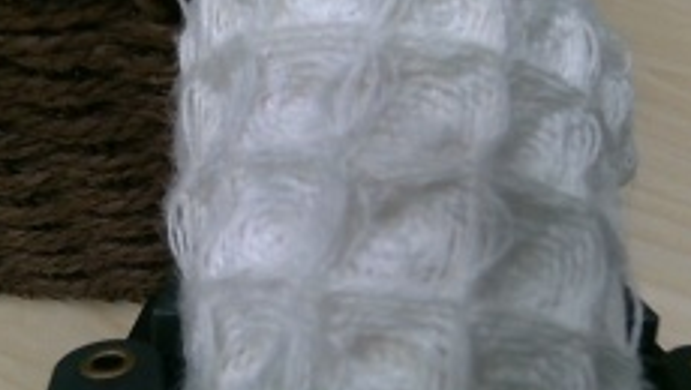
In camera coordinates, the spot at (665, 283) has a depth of 20.6 centimeters.
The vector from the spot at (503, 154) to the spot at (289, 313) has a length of 2.6 centimeters.
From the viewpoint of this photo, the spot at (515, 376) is 6.1 centimeters away.
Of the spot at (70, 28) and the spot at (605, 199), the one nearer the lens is the spot at (605, 199).
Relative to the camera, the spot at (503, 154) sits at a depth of 6.6 centimeters.
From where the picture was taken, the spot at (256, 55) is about 7.0 centimeters away.
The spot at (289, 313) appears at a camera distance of 6.3 centimeters.
